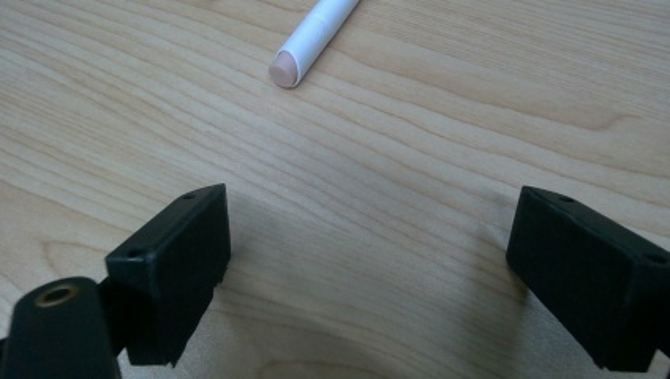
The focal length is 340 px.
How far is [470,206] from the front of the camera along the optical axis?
0.108m

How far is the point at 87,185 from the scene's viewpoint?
11.3 cm

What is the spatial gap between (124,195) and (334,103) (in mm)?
78

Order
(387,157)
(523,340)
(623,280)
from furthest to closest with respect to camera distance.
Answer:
1. (387,157)
2. (523,340)
3. (623,280)

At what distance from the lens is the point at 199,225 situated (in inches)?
2.93

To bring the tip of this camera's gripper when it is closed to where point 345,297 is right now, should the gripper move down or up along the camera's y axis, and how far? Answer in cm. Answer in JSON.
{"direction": "down", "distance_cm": 2.4}

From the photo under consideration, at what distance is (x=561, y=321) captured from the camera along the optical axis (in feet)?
0.240

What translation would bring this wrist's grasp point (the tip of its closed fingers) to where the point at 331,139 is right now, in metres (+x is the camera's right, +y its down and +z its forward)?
(-0.010, -0.024, 0.007)

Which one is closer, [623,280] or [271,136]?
[623,280]

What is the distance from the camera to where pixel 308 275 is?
0.330ft

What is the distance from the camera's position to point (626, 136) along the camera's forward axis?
0.396 feet

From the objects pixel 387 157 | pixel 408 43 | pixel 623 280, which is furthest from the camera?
pixel 408 43

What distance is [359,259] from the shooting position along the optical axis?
10.2cm

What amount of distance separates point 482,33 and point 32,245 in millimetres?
180

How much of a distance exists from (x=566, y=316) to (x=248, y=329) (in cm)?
7.7

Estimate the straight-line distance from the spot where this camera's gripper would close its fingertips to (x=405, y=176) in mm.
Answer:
18

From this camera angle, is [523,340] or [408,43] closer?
[523,340]

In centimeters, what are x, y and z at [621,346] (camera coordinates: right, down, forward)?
(5.2, 2.8, 6.2)

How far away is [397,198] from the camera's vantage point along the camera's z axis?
0.360 ft

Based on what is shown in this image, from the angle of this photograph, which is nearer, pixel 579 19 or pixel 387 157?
pixel 387 157

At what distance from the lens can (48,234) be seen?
0.106m

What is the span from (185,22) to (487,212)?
145 millimetres

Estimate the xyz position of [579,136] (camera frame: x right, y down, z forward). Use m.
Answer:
(0.087, -0.019, 0.121)

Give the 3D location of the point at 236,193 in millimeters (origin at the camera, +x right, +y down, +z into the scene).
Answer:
(-32, 1, 111)

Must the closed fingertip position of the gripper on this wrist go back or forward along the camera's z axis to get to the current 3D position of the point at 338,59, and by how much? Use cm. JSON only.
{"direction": "forward", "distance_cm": 2.5}

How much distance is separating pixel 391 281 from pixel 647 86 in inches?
5.00

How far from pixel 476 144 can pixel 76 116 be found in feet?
0.476
